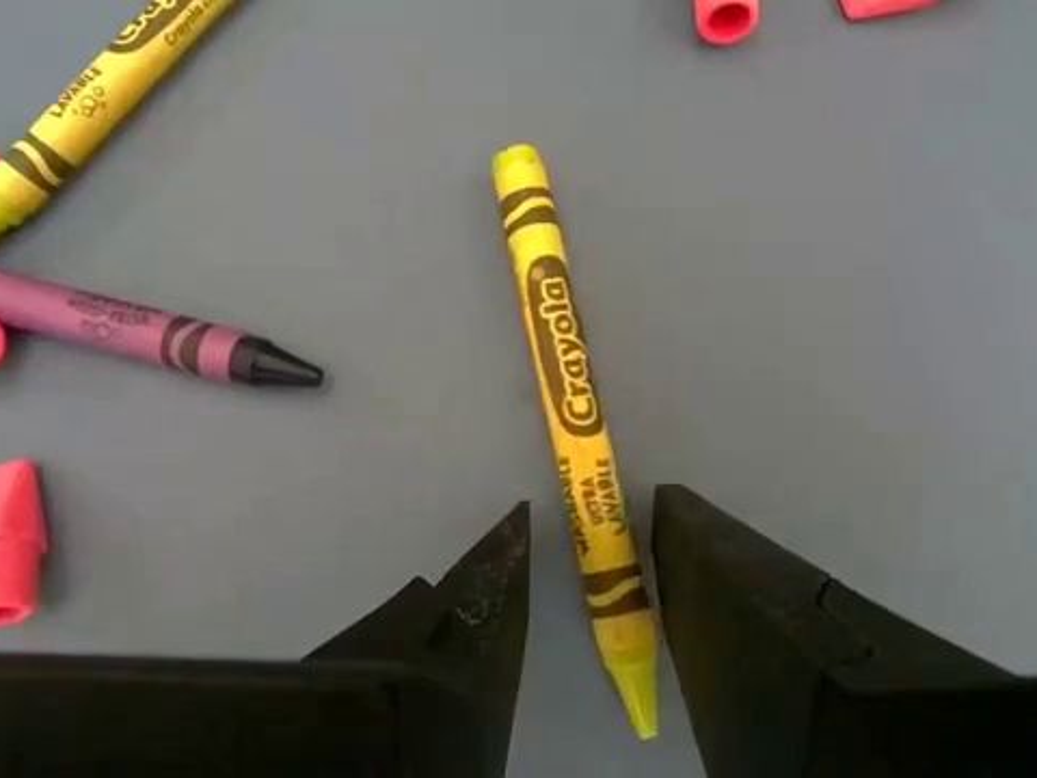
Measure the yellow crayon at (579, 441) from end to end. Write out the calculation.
Actual size ≈ 9.2 cm
Edge pixels: (509, 147), (650, 736)
Size in pixels = √((650 - 509)² + (736 - 147)²) = 606 px
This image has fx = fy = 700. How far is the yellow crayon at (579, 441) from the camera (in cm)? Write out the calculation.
Depth = focal length · actual size / size in pixels = 700 · 9.2 / 606 = 10.6 cm
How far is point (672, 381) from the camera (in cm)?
11.2
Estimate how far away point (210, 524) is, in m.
0.11
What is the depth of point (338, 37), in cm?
12.6
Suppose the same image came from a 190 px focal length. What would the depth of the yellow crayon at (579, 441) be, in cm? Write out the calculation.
Depth = focal length · actual size / size in pixels = 190 · 9.2 / 606 = 2.9 cm
